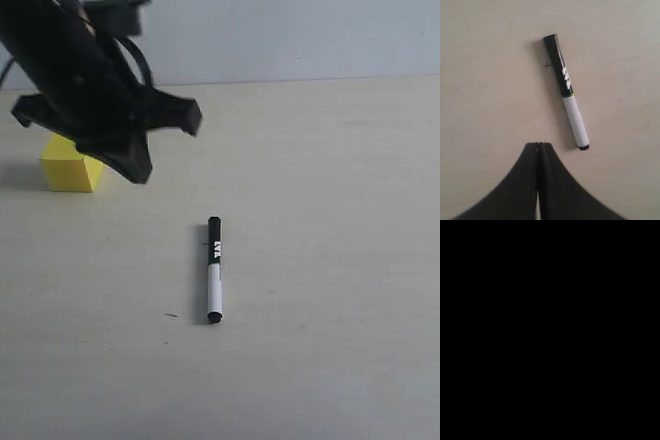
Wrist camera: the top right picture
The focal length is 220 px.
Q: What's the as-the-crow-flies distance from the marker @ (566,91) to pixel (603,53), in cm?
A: 7.4
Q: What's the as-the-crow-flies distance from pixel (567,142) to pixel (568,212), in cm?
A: 23.9
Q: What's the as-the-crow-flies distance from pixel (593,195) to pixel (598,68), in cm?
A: 17.2
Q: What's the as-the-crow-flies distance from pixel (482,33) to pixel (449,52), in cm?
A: 4.5
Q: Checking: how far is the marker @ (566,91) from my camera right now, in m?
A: 0.279
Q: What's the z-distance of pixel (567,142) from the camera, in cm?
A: 30.1
